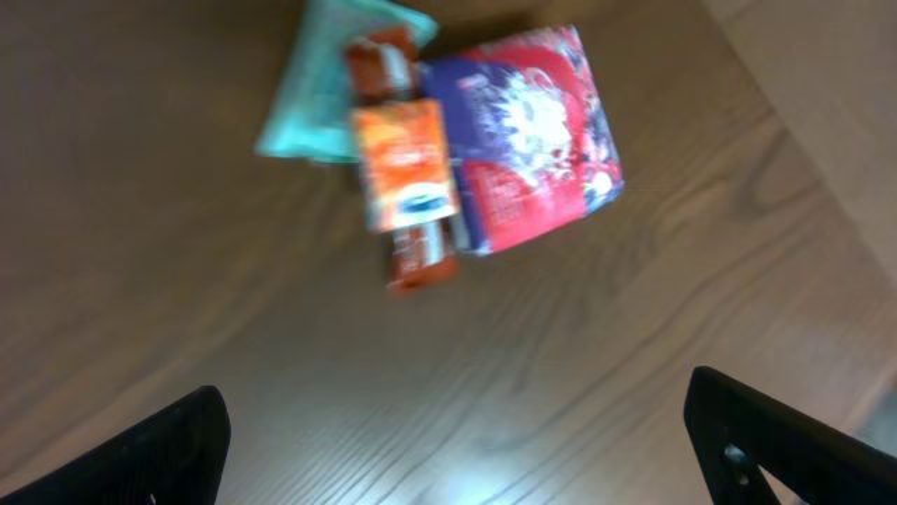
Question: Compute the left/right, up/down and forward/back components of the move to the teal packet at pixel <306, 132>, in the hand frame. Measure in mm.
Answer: left by 94 mm, up by 17 mm, forward by 238 mm

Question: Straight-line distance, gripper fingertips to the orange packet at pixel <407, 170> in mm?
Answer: 204 mm

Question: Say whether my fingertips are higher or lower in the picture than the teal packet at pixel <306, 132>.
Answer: lower

